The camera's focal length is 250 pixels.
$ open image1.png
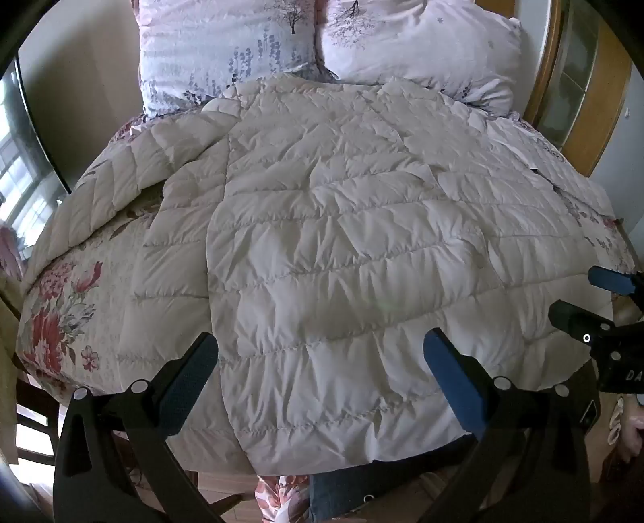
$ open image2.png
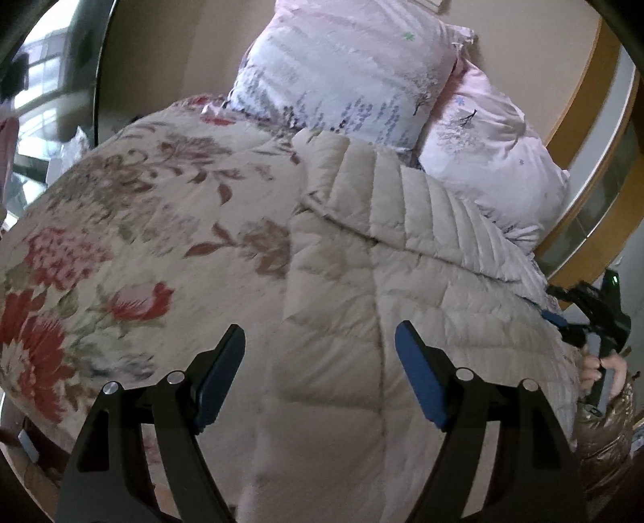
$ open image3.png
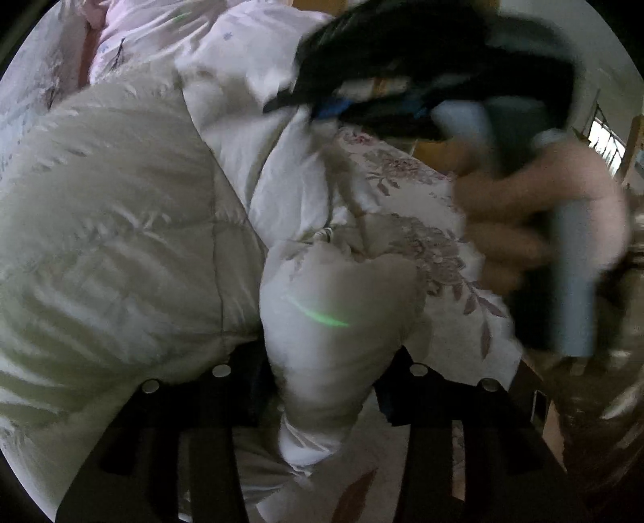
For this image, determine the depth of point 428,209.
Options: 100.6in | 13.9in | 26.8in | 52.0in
13.9in
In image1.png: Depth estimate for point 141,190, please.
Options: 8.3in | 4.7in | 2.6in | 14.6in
8.3in
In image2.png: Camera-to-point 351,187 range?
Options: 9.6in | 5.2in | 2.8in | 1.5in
9.6in
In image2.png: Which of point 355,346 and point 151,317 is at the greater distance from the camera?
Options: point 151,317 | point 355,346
point 355,346
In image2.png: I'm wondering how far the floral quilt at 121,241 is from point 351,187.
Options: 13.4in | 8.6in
8.6in
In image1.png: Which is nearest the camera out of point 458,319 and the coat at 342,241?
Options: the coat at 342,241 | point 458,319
point 458,319
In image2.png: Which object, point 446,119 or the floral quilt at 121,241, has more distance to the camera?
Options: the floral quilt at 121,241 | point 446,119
point 446,119
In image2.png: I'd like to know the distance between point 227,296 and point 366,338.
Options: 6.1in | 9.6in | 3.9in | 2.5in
3.9in
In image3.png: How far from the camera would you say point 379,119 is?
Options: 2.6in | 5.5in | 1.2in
5.5in
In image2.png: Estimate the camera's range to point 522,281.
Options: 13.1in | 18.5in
13.1in
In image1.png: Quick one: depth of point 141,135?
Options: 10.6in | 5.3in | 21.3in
10.6in
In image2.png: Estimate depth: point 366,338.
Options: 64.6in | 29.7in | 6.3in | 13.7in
6.3in
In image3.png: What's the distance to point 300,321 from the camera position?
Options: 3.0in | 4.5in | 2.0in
3.0in
